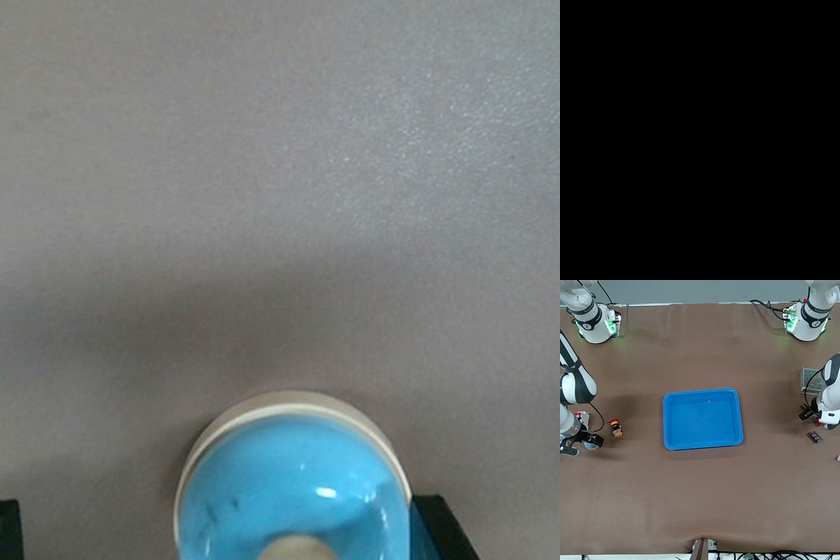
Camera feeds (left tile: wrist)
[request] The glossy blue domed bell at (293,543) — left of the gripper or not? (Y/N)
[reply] N
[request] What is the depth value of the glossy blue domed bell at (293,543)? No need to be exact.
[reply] About 6 in
